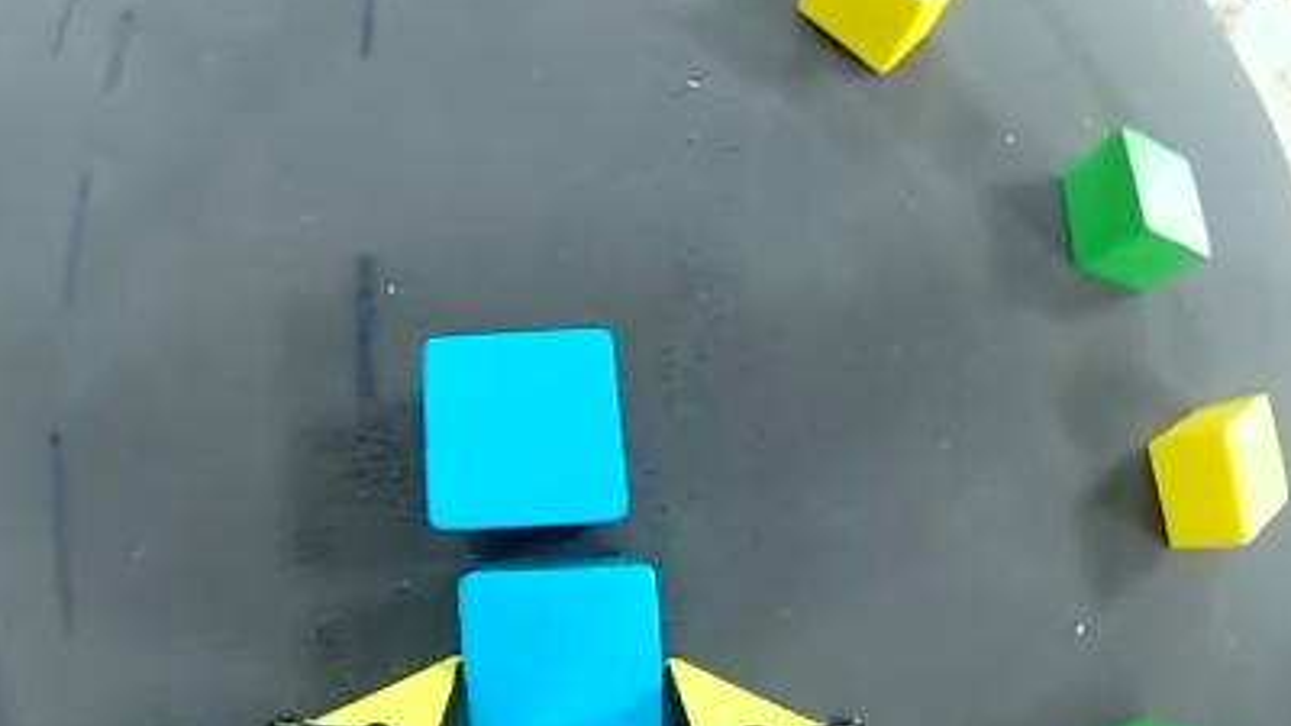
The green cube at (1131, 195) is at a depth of 115 mm.
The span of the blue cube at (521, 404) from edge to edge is 30 mm.
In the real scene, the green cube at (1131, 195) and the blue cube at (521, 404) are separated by 153 mm, point to point.
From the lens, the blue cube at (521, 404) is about 103 mm away.
